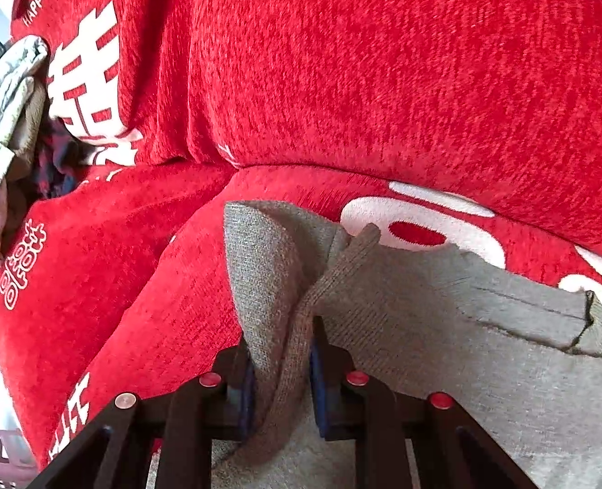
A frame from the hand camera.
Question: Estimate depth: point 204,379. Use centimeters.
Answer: ~7.3 cm.

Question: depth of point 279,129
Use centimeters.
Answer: ~22.0 cm.

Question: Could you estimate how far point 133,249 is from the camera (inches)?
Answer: ~11.2 in.

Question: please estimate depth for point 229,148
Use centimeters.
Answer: ~29.2 cm.

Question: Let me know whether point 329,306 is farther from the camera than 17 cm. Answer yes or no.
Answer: No.

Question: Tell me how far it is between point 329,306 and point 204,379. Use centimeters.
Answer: ~6.4 cm.

